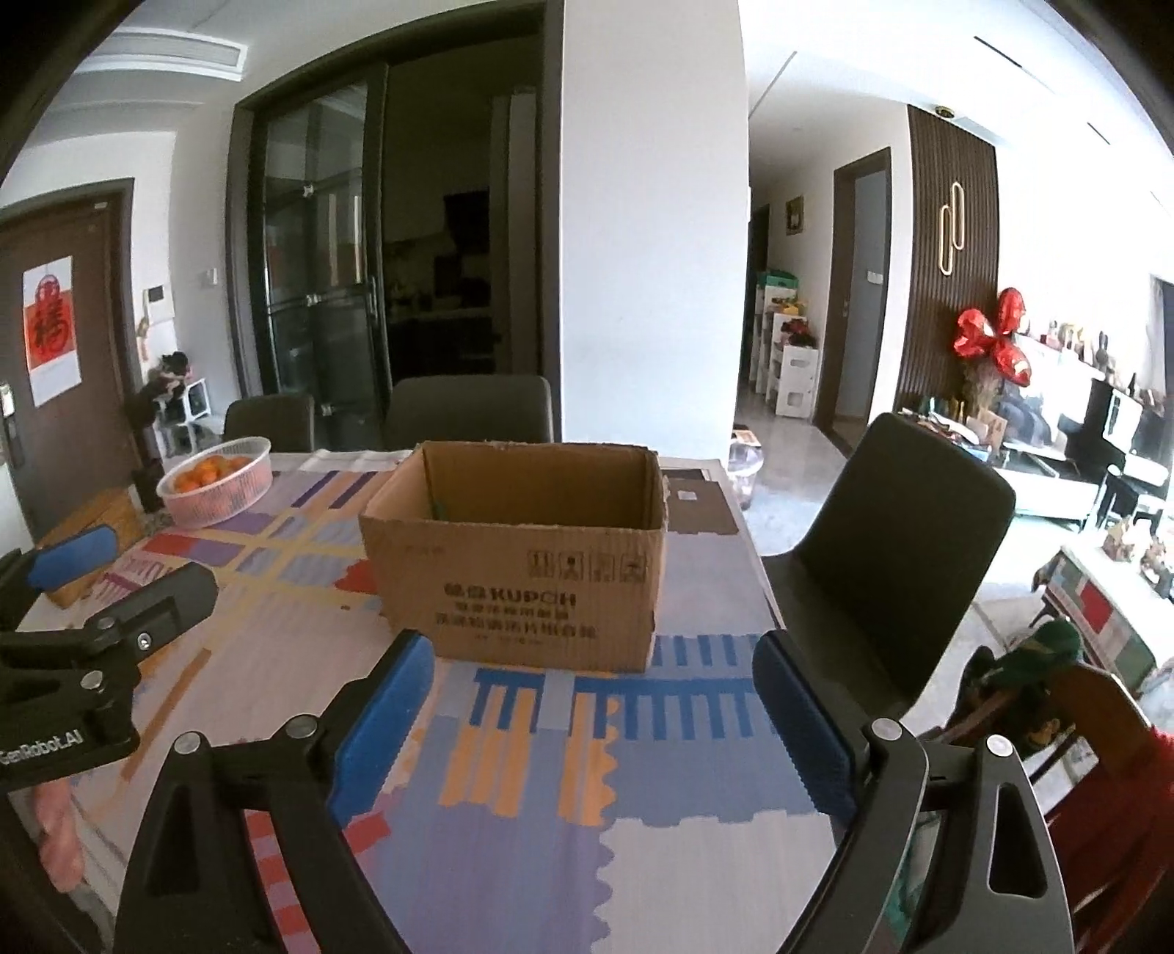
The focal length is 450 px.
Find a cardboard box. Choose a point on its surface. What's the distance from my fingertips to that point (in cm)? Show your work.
Where the fingertips would meet: at (597, 630), depth ~ 12.9 cm
Cardboard box: at (523, 555), depth ~ 30.8 cm
Forward = object depth - fingertip depth = 30.8 - 12.9 = 17.9 cm
Right of the fingertips ~ -4.9 cm
Down from the fingertips ~ -0.2 cm
Distance = sqrt(forward**2 + right**2 + down**2) = sqrt(17.9**2 + (-4.9)**2 + (-0.2)**2) = 18.6 cm
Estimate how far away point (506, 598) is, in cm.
33.1
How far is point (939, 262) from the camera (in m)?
1.60
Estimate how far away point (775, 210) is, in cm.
363.0
